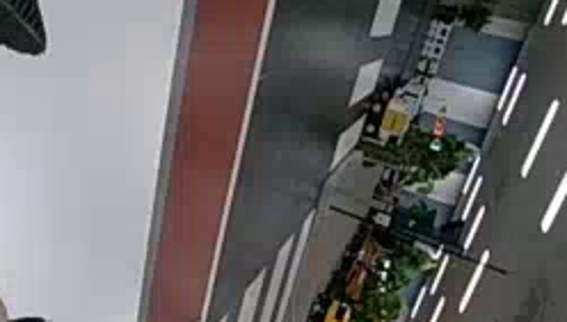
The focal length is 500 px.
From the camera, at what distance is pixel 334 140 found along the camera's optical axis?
6593 mm

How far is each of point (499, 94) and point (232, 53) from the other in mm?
13064

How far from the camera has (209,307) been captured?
3.873 meters

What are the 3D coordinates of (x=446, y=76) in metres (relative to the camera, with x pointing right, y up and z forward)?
(4.604, 2.390, 14.596)

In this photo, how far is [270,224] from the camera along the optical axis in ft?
15.862

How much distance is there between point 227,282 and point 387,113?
17.913 ft

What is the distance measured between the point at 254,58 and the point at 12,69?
2.859m

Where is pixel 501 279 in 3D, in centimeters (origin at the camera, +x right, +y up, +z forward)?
(309.8, -170.6, 722.7)

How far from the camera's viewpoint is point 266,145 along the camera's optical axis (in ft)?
12.903

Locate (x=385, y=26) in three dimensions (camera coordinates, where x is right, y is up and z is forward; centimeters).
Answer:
(143.4, 192.4, 731.7)

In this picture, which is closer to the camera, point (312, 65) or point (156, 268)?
point (156, 268)

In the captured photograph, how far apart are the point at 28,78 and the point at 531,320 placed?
6.099 metres

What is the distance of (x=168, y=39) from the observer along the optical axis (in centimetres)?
47.4

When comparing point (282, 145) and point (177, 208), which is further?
point (282, 145)

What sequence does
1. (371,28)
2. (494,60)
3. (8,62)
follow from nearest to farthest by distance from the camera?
(8,62)
(371,28)
(494,60)

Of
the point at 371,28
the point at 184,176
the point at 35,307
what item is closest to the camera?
the point at 35,307

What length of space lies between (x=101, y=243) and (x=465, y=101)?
15.123 meters

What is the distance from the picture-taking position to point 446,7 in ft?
46.039

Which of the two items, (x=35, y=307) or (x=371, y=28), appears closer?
(x=35, y=307)

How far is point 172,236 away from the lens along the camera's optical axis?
9.247 ft

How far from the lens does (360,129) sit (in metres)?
8.484

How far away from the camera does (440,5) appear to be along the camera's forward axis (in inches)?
554.66

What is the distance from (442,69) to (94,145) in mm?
15144
